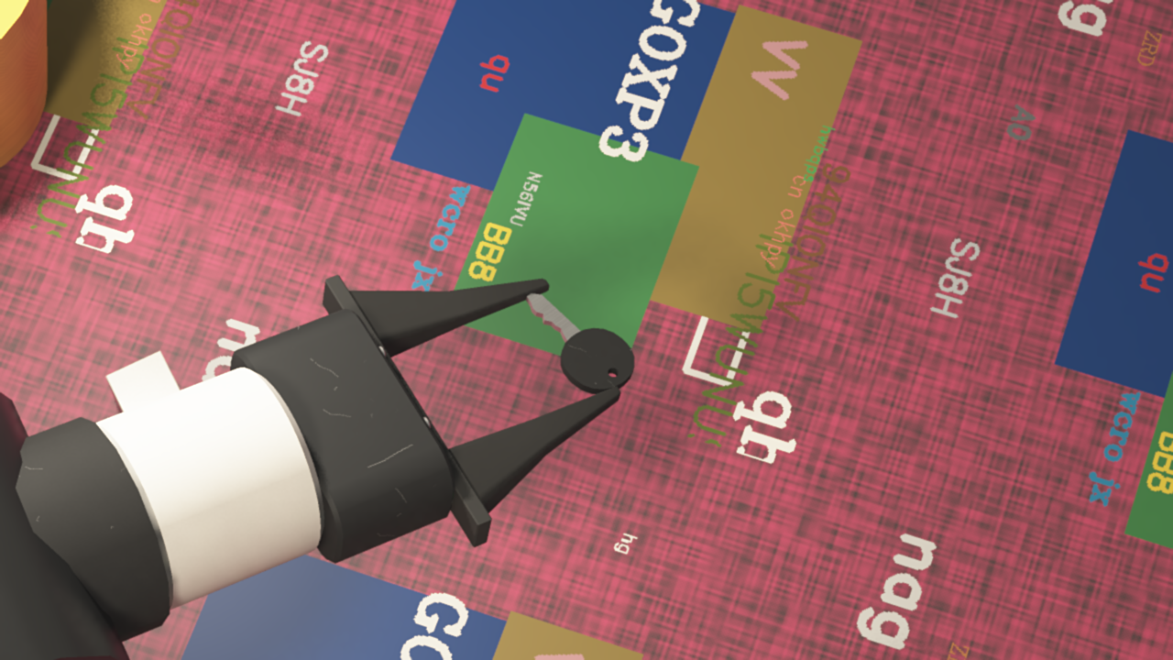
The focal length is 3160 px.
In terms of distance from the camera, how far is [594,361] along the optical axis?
1.172 metres

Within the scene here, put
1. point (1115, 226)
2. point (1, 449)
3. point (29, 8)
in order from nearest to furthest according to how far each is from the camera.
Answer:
point (1, 449), point (29, 8), point (1115, 226)

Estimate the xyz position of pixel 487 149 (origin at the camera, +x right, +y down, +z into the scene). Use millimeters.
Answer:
(-44, -81, 1421)

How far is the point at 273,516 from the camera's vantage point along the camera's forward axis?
1.095m

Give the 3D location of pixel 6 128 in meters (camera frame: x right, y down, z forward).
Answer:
(-0.255, -0.088, 1.388)

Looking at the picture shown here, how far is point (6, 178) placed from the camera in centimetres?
141.9

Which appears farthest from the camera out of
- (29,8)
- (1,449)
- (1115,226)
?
(1115,226)

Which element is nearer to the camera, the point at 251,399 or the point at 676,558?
the point at 251,399

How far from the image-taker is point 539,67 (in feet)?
4.716

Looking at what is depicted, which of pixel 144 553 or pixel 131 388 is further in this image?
pixel 131 388

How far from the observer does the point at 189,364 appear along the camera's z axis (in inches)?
54.35

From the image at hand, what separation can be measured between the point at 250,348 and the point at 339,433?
0.048m

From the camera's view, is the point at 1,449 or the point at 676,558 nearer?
the point at 1,449

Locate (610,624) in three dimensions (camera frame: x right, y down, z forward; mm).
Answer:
(10, 124, 1329)

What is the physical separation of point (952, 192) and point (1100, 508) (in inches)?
6.33

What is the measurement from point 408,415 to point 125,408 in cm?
25.6

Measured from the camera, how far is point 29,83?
137.8 cm

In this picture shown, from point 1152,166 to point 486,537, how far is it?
16.98 inches

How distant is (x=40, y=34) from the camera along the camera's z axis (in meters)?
1.362

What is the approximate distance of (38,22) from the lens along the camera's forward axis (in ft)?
4.412

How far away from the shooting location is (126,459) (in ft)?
3.546

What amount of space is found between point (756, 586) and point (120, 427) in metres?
0.345

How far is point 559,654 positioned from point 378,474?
239 millimetres
